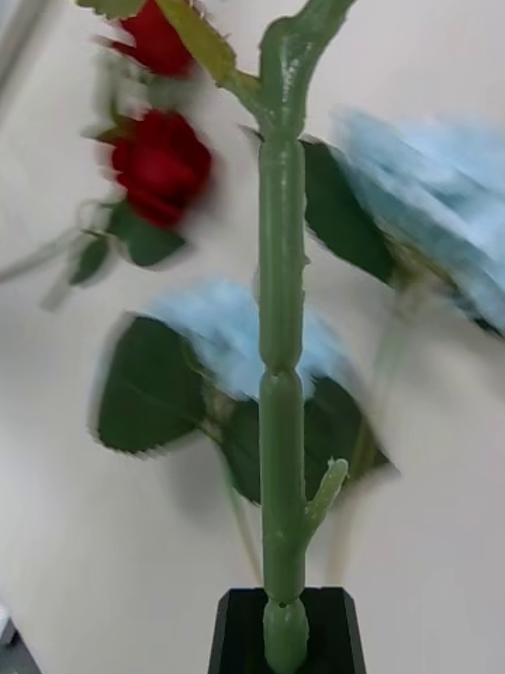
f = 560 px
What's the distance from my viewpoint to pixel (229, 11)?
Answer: 47.7 centimetres
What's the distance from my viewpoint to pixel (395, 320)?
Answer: 34.6 centimetres
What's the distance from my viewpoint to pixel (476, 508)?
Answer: 30.1 centimetres
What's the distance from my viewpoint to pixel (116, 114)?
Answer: 53.7 centimetres
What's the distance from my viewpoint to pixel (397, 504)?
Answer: 32.6 centimetres
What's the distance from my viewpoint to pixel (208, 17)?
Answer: 48.8 centimetres
